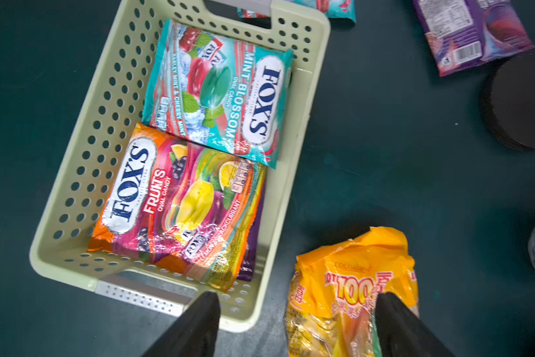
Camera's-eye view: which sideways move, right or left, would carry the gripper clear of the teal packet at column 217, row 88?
right
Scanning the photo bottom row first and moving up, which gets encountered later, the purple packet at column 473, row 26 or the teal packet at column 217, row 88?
the purple packet
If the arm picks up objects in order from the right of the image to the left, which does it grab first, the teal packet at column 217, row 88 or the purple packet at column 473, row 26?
the purple packet
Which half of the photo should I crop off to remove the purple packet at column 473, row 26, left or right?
right
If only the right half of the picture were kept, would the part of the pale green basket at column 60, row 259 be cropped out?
yes
